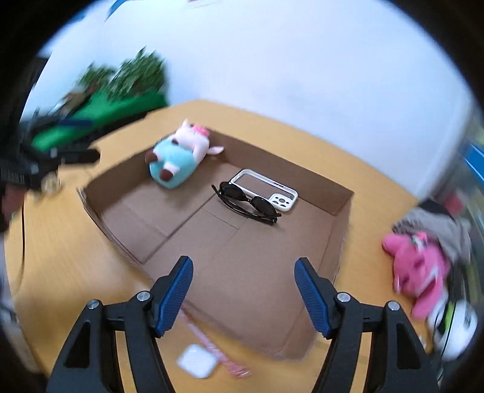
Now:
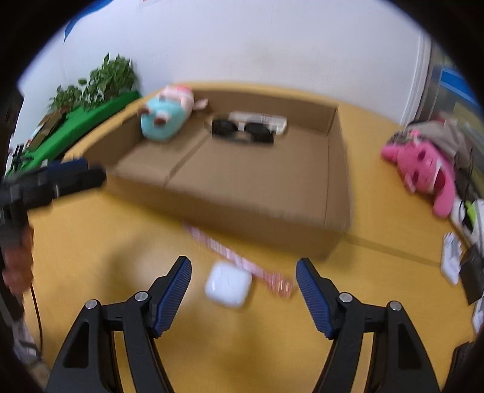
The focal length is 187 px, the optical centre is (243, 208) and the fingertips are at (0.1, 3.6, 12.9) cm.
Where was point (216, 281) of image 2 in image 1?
[188, 356]
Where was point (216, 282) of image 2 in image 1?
[188, 357]
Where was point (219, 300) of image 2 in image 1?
[187, 370]
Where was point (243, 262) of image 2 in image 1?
[213, 348]
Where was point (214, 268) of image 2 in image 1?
[189, 349]
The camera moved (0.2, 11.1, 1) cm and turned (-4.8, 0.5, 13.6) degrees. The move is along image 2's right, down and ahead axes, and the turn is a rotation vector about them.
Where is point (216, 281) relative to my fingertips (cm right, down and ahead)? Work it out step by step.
In image 1: (188, 356)
Lens distortion: too large to triangulate
Depth ≈ 16.4 cm
Right of the camera ≈ -2.5 cm
Down from the camera ≈ 6.8 cm
From the fingertips = (right, down, depth) - fingertips = (-2.5, 6.8, 16.4) - (0.1, 3.6, 12.9) = (-2.6, 3.2, 3.5) cm
Would closing now pinch that exact spot? no
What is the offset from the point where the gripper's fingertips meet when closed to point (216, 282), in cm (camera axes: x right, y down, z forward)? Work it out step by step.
In image 1: (188, 357)
Lens distortion: too large to triangulate
Depth ≈ 16.4 cm
Right of the camera ≈ -2.5 cm
Down from the camera ≈ 6.9 cm
From the fingertips = (right, down, depth) - fingertips = (-2.5, 6.9, 16.4) - (0.1, 3.6, 12.9) = (-2.6, 3.3, 3.5) cm
Would closing now pinch that exact spot? no
